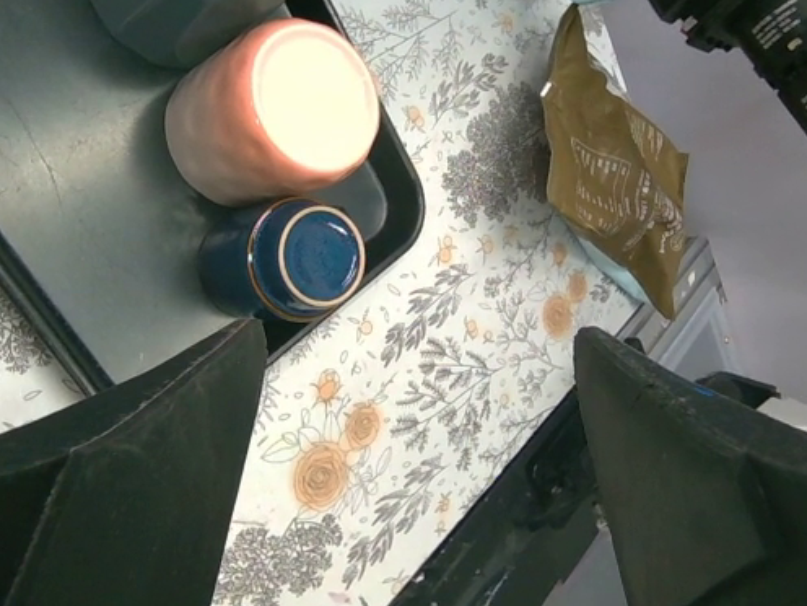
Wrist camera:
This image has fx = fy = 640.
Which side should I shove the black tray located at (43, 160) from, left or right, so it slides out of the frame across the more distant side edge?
left

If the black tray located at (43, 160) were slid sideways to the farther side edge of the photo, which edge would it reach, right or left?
right

